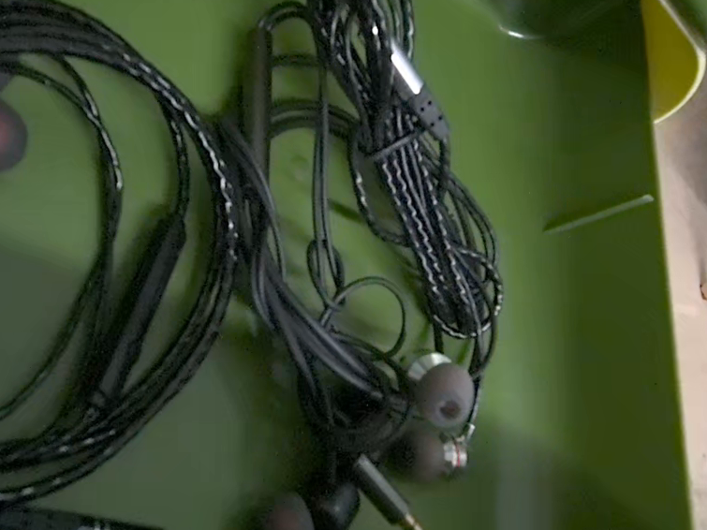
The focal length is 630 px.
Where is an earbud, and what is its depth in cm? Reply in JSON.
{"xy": [443, 389], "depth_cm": 12.1}
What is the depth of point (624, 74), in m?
0.193
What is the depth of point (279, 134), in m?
0.141
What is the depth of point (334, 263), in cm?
14.0
